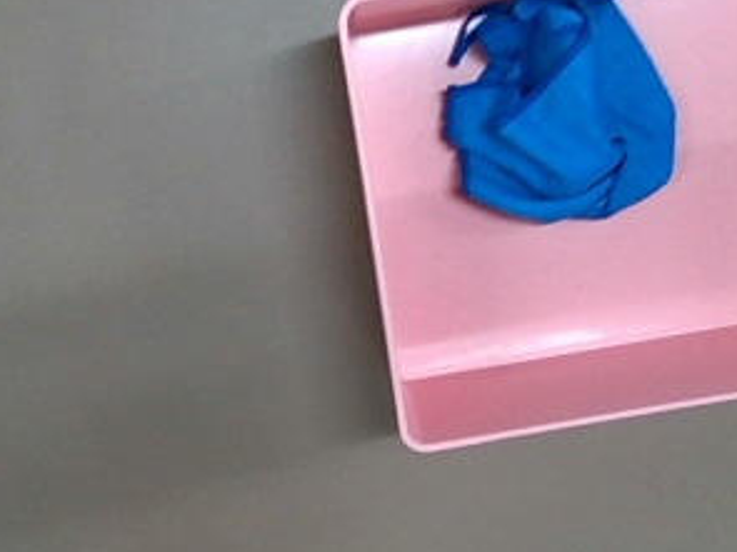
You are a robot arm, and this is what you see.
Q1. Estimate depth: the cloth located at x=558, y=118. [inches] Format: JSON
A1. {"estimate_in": 22.1}

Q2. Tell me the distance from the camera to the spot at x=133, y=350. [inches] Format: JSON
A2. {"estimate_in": 23.9}

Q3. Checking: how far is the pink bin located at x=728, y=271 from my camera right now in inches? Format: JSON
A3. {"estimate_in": 25.3}

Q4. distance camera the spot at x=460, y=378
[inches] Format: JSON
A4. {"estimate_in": 24.5}

